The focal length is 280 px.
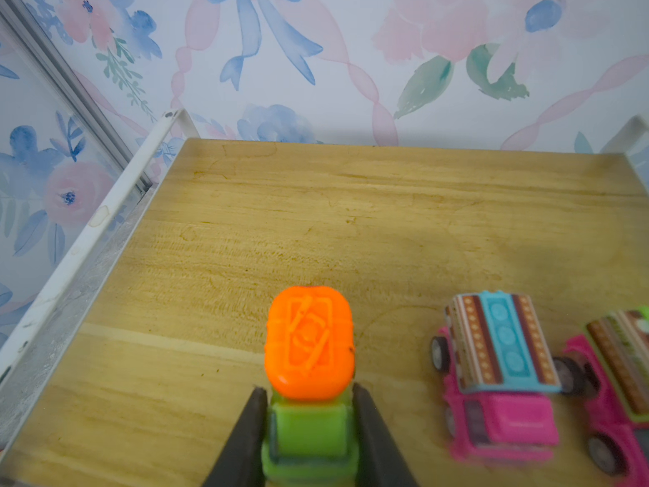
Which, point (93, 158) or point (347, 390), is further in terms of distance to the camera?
point (93, 158)

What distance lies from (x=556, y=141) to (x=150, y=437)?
505 millimetres

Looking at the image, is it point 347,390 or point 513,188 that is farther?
point 513,188

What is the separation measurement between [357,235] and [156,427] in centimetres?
12.4

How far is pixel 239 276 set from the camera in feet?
0.484

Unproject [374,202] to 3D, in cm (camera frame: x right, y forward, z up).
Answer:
(2.9, 16.9, 2.3)

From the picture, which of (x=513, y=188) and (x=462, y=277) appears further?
(x=513, y=188)

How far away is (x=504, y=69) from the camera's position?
1.111 ft

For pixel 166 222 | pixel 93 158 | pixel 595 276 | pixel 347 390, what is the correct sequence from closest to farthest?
pixel 347 390, pixel 595 276, pixel 166 222, pixel 93 158

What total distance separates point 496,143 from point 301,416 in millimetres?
450

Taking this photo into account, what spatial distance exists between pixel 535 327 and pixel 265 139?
489 millimetres

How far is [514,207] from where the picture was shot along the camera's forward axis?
0.533 ft

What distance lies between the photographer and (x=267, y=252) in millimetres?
154

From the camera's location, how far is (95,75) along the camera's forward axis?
48.7cm

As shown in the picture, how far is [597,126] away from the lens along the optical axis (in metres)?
0.361

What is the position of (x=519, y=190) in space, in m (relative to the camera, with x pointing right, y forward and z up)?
(0.112, 0.169, 0.029)

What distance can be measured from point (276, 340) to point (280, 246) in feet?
0.275

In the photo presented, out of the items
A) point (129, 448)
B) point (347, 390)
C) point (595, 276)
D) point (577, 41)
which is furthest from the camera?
point (577, 41)

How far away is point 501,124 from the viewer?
0.386 meters

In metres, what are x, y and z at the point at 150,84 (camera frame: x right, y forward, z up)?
(-0.306, 0.474, 0.262)

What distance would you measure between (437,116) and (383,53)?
10.9 centimetres

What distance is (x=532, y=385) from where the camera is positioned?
0.087 m

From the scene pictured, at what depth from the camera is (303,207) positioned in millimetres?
170
